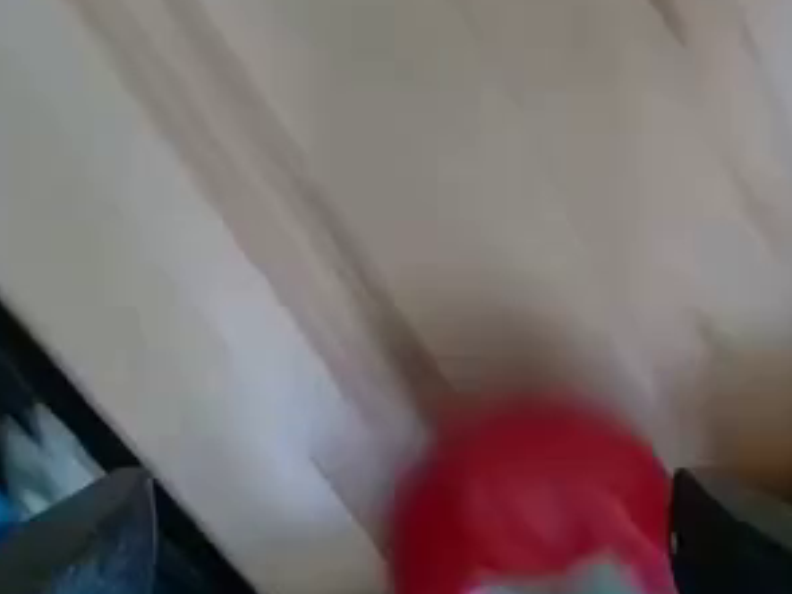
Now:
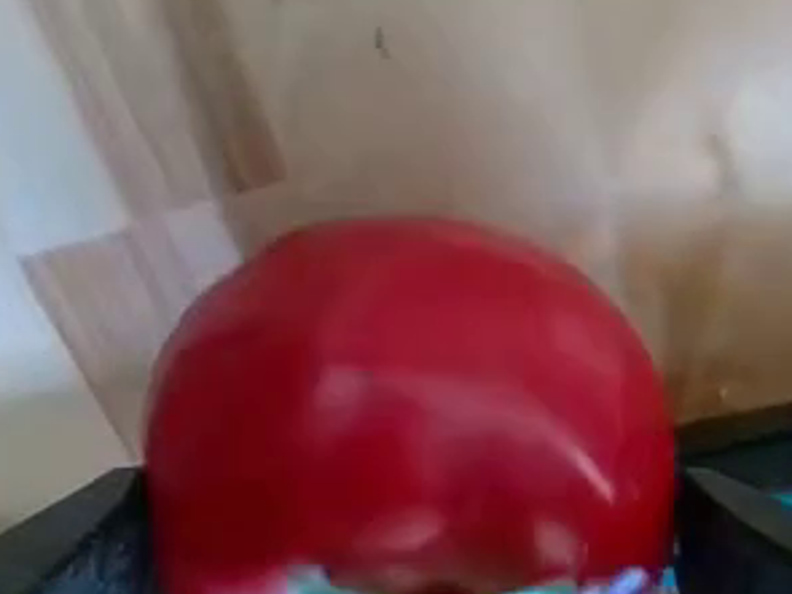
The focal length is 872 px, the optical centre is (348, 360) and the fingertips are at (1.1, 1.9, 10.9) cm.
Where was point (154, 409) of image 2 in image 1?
[389, 530]
